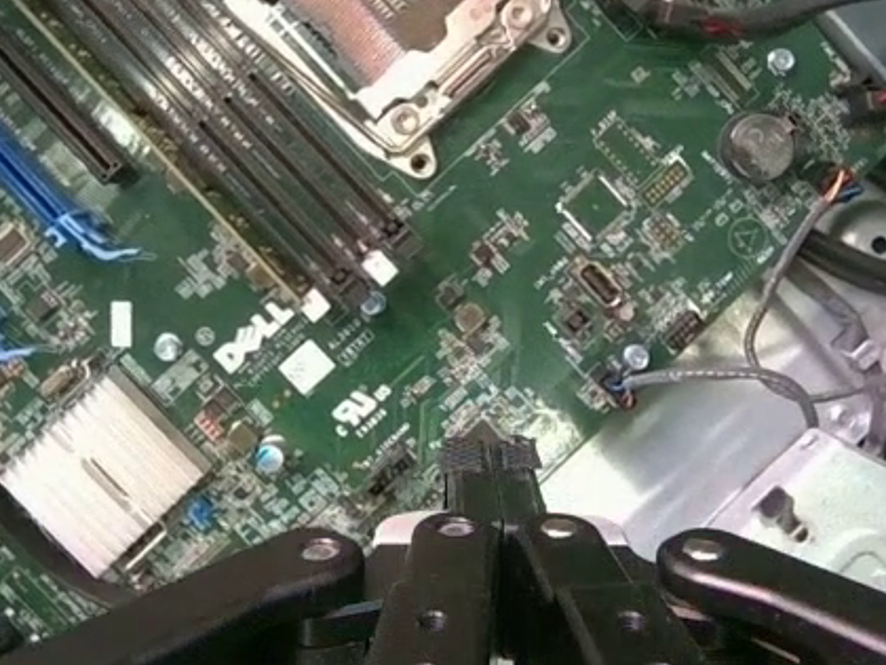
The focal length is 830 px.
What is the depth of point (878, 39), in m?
0.241
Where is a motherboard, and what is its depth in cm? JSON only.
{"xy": [239, 125], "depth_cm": 24.4}
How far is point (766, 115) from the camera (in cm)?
25.0
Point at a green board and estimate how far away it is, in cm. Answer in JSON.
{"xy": [581, 159], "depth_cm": 25.3}
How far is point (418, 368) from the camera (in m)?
0.251
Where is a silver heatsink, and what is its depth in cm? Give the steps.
Pixel: (112, 465)
Opposite edges: (46, 529), (163, 416)
Size in the image = sqrt((163 - 46)^2 + (529 - 416)^2) = 163 px
True size ≈ 4.6 cm
Depth = focal length * true size / size in the image = 830 * 4.6 / 163 = 23.4 cm
